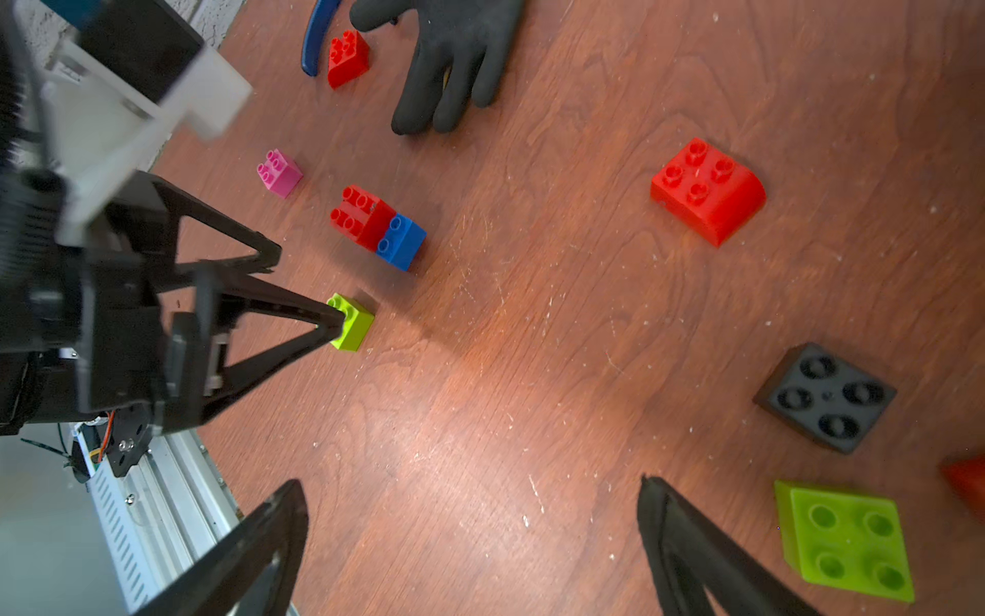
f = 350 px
shallower of the black brick located at (x=825, y=398) and the pink brick located at (x=280, y=173): black brick
breadth of the pink brick located at (x=280, y=173) (m): 0.040
